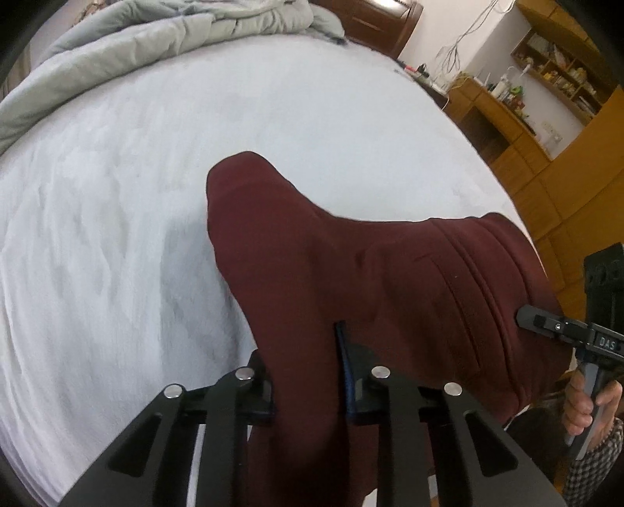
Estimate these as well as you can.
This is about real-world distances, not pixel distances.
> Can you measure pixel 262,132 to pixel 204,335?
~301 mm
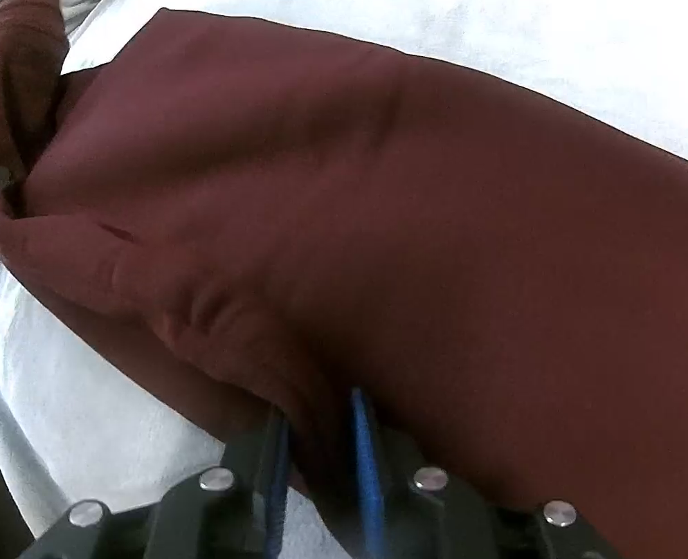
> Can you measure pixel 539,34 to pixel 569,24?
~22 mm
